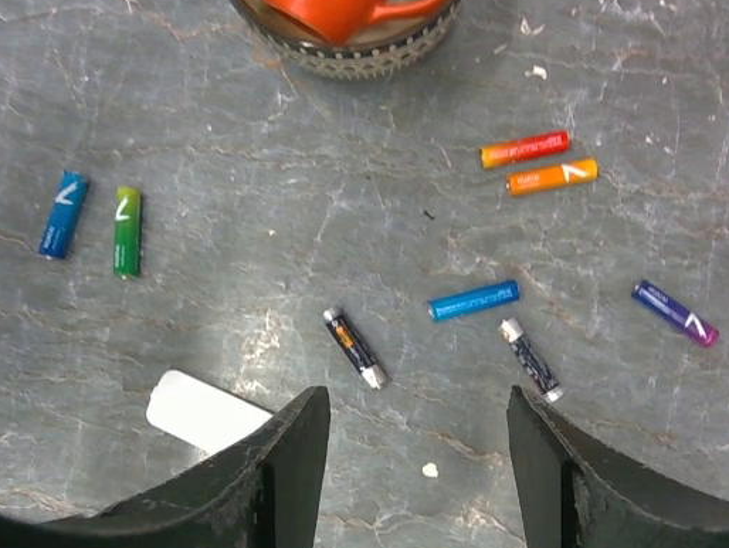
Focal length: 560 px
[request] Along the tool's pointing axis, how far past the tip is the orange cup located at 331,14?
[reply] Still 171 millimetres.
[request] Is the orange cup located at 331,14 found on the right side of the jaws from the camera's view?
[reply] No.
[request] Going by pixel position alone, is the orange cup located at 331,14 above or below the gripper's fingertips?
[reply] In the image, the orange cup located at 331,14 is above the gripper's fingertips.
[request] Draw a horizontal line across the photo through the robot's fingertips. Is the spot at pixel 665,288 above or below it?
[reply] In the photo, the spot at pixel 665,288 is above the robot's fingertips.
